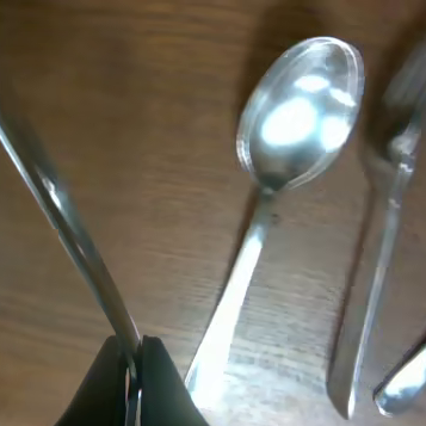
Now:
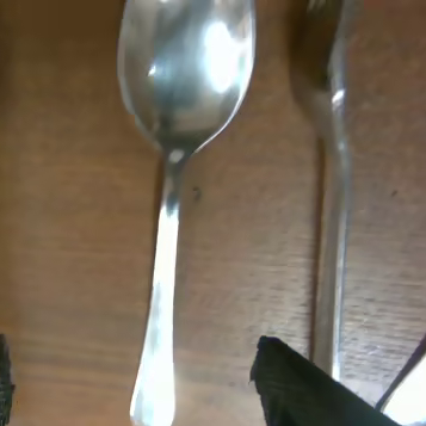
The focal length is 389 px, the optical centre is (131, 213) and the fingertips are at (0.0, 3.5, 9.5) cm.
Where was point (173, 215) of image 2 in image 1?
[255, 234]
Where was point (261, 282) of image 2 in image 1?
[308, 291]
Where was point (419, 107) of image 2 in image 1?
out of view
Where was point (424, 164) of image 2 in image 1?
out of view
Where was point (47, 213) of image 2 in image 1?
[151, 220]
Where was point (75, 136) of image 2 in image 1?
[187, 163]
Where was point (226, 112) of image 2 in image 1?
[317, 166]
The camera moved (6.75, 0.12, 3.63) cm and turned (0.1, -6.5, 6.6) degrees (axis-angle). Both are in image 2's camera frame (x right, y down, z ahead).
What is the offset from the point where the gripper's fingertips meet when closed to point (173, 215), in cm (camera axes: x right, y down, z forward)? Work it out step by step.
Same point in image 1: (255, 234)
Lens distortion: small
Corrected for the turn = (255, 234) rotated by (-0.1, 6.5, -6.6) degrees = (307, 218)
Disparity in x = 307 - 173 = 134 px
Pixels from centre = 307 - 131 = 176 px
Depth = (focal length * move right - pixels from centre * move ahead) / disparity = (389 * 6.75 - 176 * 3.63) / 134 = (2625.75 - 638.88) / 134 = 1986.87 / 134 = 14.8 cm
Right of the camera = (x - centre x) * depth / focal length = (173 - 131) * 14.8 / 389 = 1.6 cm
Down from the camera = (y - centre y) * depth / focal length = (215 - 213) * 14.8 / 389 = 0.1 cm
Offset = (right, down, depth) - fingertips = (1.6, 0.1, 14.8) - (0.0, 3.5, 9.5) = (1.6, -3.4, 5.3) cm
Would the fingertips close on that exact spot? no
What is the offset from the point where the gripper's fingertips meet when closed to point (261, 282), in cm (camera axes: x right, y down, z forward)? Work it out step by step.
Same point in image 1: (308, 291)
Lens distortion: small
Corrected for the turn = (308, 291) rotated by (-0.1, 6.5, -6.6) degrees = (373, 272)
Disparity in x = 373 - 261 = 112 px
Pixels from centre = 373 - 131 = 242 px
Depth = (focal length * move right - pixels from centre * move ahead) / disparity = (389 * 6.75 - 242 * 3.63) / 112 = (2625.75 - 878.46) / 112 = 1747.29 / 112 = 15.6 cm
Right of the camera = (x - centre x) * depth / focal length = (261 - 131) * 15.6 / 389 = 5.2 cm
Down from the camera = (y - centre y) * depth / focal length = (282 - 213) * 15.6 / 389 = 2.8 cm
Offset = (right, down, depth) - fingertips = (5.2, 2.8, 15.6) - (0.0, 3.5, 9.5) = (5.2, -0.7, 6.1) cm
Would the fingertips close on that exact spot? no
